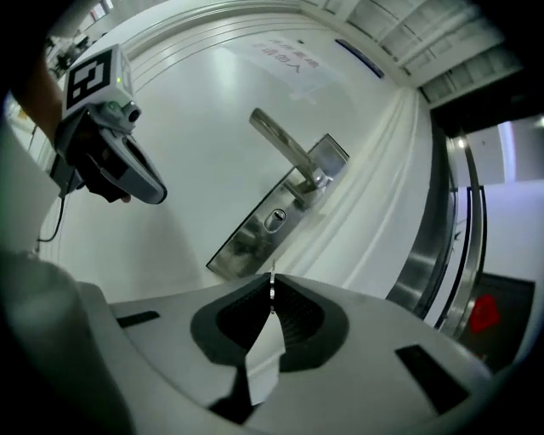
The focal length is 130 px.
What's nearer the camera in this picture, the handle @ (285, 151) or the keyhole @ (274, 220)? the handle
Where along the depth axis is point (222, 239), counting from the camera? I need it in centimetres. 19.9 centimetres
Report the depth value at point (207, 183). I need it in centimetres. 19.5 centimetres
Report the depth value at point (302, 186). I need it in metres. 0.193 metres
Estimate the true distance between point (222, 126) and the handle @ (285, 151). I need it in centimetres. 14.0 centimetres
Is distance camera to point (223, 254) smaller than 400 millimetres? yes
